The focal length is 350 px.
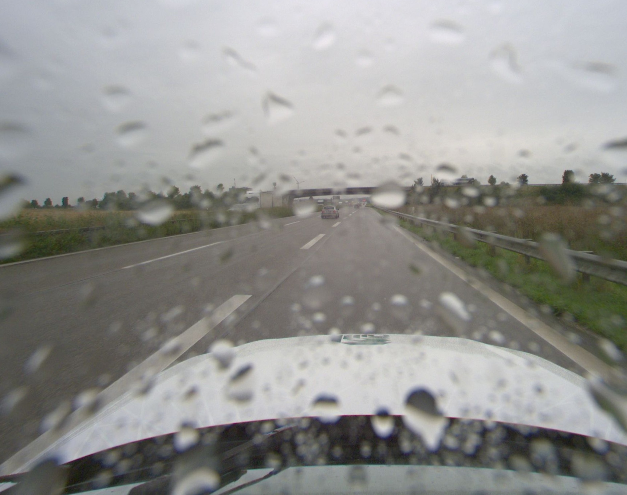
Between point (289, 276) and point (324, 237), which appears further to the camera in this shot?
point (324, 237)

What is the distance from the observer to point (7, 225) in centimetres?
1213

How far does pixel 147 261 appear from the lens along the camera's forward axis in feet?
34.2

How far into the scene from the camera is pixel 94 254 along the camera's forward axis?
40.7ft

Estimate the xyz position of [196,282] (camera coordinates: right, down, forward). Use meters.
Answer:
(-2.26, 0.64, 7.51)

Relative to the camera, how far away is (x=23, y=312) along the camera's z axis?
5825 mm

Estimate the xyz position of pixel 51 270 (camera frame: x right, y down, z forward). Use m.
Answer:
(-6.25, 0.47, 9.53)

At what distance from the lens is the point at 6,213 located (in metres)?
13.6

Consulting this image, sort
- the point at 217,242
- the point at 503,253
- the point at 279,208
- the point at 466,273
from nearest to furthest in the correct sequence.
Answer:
1. the point at 466,273
2. the point at 503,253
3. the point at 217,242
4. the point at 279,208

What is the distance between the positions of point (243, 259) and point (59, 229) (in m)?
7.82

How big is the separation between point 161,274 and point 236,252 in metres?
3.72

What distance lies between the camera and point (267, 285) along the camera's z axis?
22.6 feet

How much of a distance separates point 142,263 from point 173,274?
231 centimetres

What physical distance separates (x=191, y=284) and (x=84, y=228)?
9791mm

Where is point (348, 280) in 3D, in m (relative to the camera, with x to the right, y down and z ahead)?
(0.71, 0.62, 7.05)

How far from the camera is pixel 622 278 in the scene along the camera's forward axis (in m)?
4.05

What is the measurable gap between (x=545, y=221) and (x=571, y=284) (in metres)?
8.27

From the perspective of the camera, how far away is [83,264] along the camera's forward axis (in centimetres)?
1031

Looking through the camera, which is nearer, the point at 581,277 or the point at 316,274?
the point at 581,277

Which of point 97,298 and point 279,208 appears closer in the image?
point 97,298

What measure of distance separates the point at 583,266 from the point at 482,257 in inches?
160

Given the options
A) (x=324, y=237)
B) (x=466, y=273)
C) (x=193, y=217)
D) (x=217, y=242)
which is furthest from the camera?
(x=193, y=217)

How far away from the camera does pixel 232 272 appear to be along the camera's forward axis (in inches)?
334
